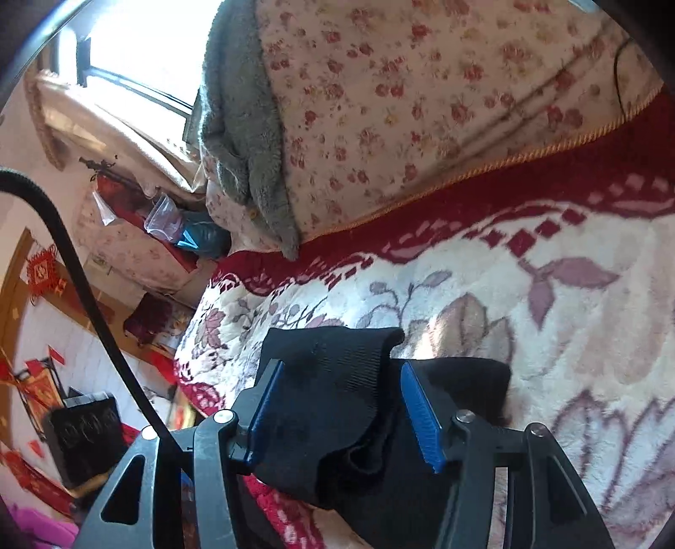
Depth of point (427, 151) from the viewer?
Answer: 0.293 metres
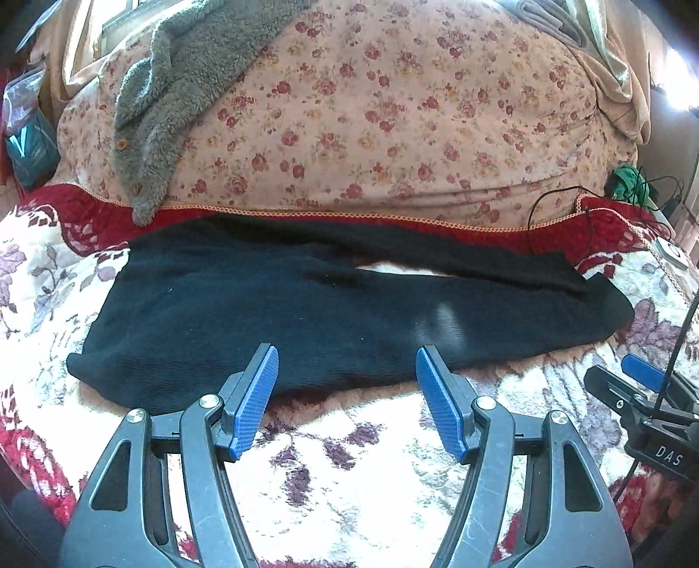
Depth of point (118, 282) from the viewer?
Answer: 0.227 metres
